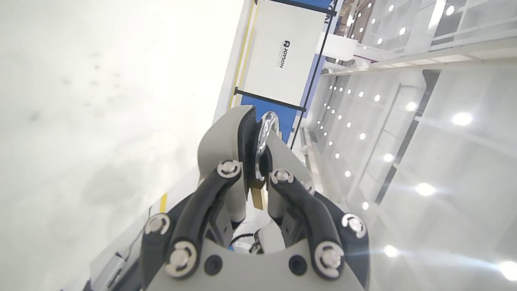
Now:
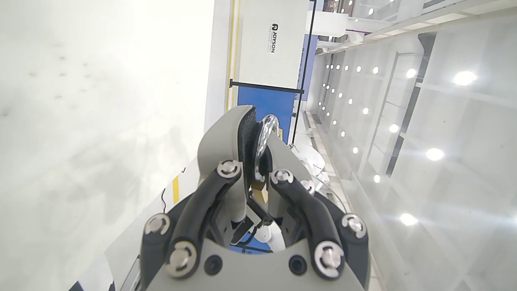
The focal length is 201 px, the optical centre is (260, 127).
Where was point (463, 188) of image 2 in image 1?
[449, 227]
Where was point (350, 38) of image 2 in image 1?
[357, 63]
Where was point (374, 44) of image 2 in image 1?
[379, 73]
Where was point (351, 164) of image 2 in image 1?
[341, 187]
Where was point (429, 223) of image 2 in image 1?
[411, 258]
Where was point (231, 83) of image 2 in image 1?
[236, 91]
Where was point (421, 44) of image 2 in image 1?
[424, 79]
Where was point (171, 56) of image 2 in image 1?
[192, 70]
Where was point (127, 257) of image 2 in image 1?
[105, 253]
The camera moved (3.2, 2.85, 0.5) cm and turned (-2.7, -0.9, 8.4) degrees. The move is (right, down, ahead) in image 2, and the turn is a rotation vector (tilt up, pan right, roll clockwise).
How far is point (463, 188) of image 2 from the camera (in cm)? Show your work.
Match in image 1: (449, 227)
Lens distortion: too large to triangulate
Estimated depth ≈ 534.1 cm
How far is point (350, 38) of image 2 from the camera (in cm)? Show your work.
Match in image 1: (357, 63)
Lens distortion: small
Without the rotation = (357, 63) rotated by (2.7, 0.9, -8.4) degrees = (351, 38)
Parallax in x = 351 - 350 = 1 px, too small to triangulate
Estimated depth ≈ 984.7 cm
